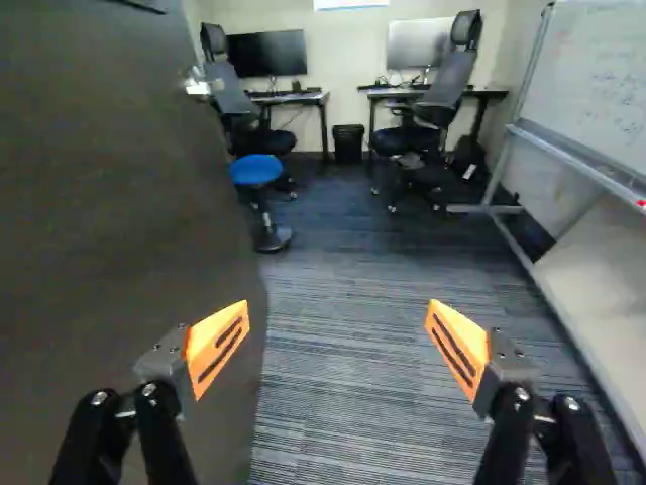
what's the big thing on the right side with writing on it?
a whiteboard

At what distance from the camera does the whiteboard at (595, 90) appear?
The depth at the whiteboard at (595, 90) is 0.90 m.

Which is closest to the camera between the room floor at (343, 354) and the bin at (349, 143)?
In the depth comparison of the room floor at (343, 354) and the bin at (349, 143), the closer one is the room floor.

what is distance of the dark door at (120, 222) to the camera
From where the picture was taken, the dark door at (120, 222) is about 0.38 m away.

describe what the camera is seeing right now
An office room seen past a dark door, with two desks with monitors, two office chairs, a blue-topped stool and a whiteboard on a striped carpet, and two orange-tipped gripper fingers in the foreground.

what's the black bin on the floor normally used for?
holding trash

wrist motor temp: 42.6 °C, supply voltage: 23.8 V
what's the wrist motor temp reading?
The wrist motor temp is 42.6 °C.

